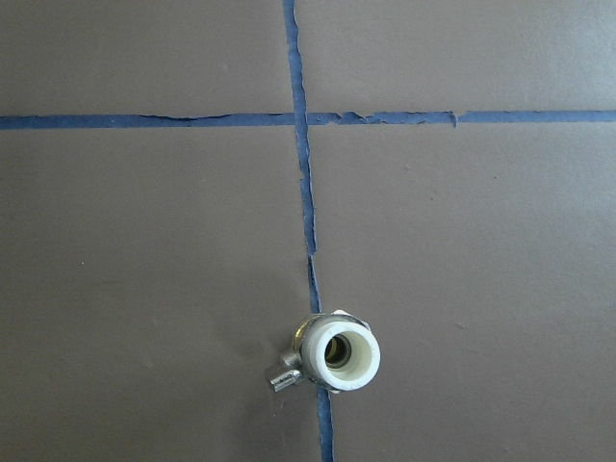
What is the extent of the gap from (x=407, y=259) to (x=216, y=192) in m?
0.149

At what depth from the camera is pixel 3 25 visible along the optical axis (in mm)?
315

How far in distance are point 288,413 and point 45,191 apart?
8.73 inches

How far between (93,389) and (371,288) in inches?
7.74

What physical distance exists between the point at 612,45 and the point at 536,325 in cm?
27.0

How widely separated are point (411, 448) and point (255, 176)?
0.726ft

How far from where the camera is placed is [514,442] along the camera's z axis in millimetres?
325

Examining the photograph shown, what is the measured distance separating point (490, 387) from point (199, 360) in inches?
8.29

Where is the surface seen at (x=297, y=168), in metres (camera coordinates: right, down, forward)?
(-0.008, -0.048, 0.334)

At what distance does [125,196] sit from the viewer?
0.309 metres

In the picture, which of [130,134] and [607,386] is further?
[607,386]

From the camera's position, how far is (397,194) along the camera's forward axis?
344 mm

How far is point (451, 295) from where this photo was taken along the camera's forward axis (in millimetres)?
337

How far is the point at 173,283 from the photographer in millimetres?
305

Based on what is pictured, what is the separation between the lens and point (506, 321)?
34.1cm

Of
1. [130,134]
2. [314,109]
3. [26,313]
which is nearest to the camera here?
[26,313]

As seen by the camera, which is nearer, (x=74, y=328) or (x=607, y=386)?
(x=74, y=328)

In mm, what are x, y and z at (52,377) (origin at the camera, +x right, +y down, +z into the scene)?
(-162, 91, 282)

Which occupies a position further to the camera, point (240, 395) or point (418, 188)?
point (418, 188)

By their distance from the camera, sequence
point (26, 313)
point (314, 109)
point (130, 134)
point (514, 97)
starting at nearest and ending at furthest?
point (26, 313) < point (130, 134) < point (314, 109) < point (514, 97)

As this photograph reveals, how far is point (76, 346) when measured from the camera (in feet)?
0.943

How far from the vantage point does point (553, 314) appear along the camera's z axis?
0.349 meters

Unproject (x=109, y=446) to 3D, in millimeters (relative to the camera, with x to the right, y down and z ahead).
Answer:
(-125, 134, 280)
